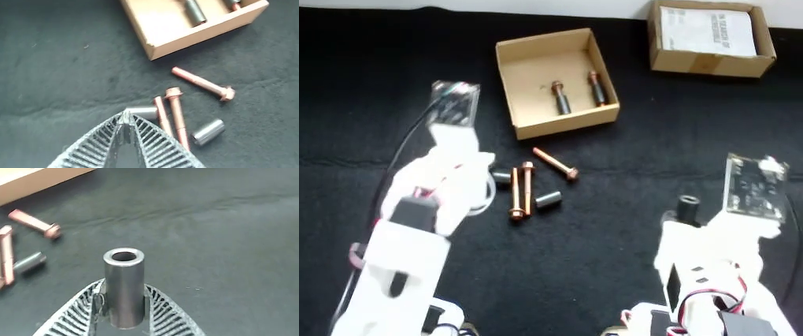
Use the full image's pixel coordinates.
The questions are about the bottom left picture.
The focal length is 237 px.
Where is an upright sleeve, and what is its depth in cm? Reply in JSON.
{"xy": [123, 268], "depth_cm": 11.5}
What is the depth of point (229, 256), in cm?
30.7
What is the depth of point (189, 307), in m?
0.29
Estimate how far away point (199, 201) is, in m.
0.34
